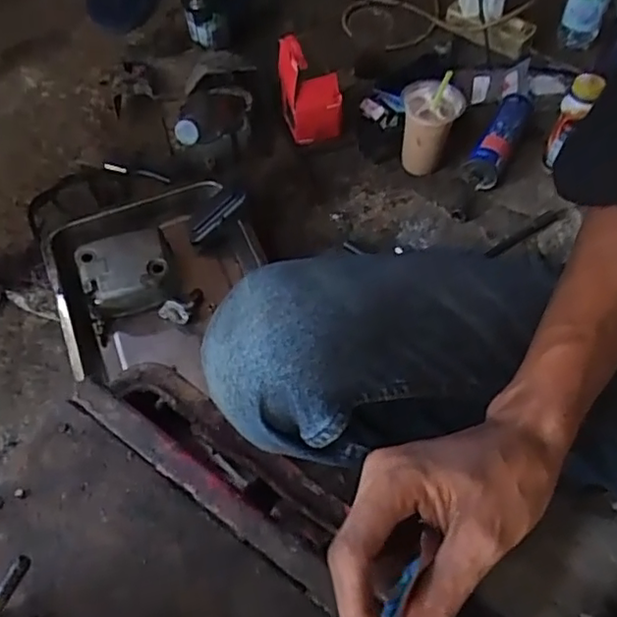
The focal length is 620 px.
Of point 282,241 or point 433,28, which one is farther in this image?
point 433,28

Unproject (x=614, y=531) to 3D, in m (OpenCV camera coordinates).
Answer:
(0.331, 0.241, 0.667)

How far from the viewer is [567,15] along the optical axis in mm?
1009

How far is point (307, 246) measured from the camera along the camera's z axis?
0.869 meters

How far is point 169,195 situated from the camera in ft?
2.723

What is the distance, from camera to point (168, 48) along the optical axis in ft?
3.598

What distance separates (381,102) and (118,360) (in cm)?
54.0

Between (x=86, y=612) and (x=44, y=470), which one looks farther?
(x=44, y=470)

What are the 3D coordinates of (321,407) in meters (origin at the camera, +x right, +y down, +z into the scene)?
(0.007, 0.054, 0.338)

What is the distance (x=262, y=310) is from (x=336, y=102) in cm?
63.7

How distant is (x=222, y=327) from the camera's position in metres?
0.362

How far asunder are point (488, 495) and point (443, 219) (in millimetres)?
620

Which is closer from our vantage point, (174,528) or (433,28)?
(174,528)

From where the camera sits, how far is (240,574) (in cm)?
39.5

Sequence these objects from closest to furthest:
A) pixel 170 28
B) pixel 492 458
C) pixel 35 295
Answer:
pixel 492 458
pixel 35 295
pixel 170 28

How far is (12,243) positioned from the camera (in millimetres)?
854

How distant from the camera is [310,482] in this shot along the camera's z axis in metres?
0.449

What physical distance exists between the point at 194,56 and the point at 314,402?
76.8 cm

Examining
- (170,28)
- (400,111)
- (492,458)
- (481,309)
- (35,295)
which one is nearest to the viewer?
(492,458)

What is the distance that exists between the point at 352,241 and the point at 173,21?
529mm

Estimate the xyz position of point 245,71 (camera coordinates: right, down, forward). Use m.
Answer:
(-0.094, -0.354, 0.919)

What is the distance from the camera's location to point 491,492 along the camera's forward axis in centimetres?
30.2

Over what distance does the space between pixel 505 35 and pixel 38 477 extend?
3.119ft
